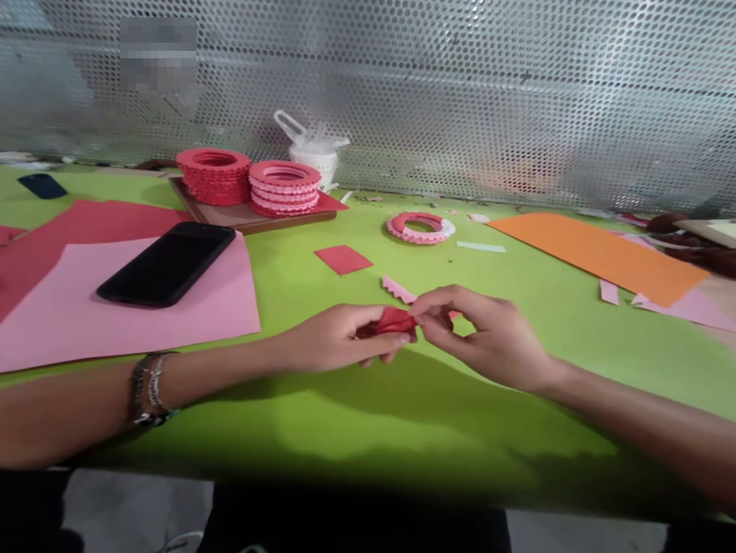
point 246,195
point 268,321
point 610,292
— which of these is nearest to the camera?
point 268,321

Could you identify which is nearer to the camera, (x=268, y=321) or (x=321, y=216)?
(x=268, y=321)

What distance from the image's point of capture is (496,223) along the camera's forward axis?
545mm

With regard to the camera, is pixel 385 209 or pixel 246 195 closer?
pixel 246 195

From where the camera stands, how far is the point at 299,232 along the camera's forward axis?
43.2cm

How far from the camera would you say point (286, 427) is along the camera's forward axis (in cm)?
18.6

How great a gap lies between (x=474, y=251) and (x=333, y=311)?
323mm

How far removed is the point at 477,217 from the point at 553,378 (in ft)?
1.579

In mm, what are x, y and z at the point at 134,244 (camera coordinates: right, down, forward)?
(-290, -53, 312)

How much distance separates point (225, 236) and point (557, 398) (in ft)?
1.305

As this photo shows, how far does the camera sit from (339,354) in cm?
18.0

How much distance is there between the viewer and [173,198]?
1.458 ft

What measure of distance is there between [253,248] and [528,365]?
1.188 ft

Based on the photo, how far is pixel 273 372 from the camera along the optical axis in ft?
0.574

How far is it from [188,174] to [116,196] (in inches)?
6.13

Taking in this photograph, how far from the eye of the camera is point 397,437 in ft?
0.620

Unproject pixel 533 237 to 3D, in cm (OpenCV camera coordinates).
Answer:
(30.9, -9.6, 51.3)

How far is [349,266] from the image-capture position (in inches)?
14.45

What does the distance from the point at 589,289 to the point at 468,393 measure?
30.6 centimetres

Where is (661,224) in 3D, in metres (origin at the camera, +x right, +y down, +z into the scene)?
(0.630, -0.147, 0.603)

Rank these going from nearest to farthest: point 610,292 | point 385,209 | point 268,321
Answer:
point 268,321, point 610,292, point 385,209

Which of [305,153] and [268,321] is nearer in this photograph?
[268,321]

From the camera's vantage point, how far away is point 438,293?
0.572 feet
